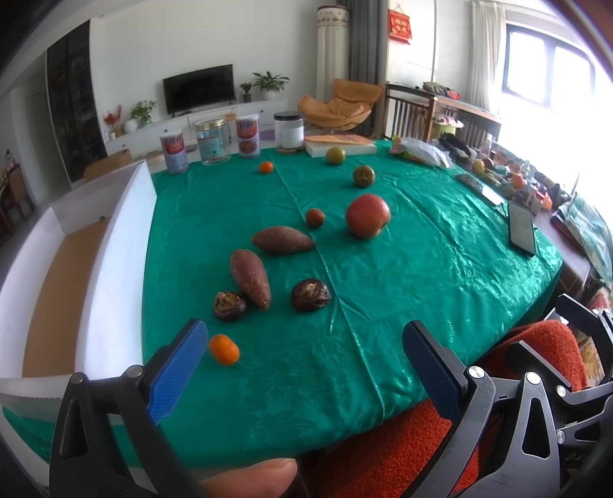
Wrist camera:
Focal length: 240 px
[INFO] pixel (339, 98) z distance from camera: 2302 millimeters
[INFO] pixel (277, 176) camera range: 521 millimeters
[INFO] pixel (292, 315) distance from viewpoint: 258 millimeters
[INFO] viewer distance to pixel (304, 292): 254 millimeters
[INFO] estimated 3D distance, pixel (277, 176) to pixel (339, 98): 2464 millimeters
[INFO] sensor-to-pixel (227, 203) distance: 434 millimeters
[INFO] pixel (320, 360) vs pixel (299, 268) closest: pixel (320, 360)
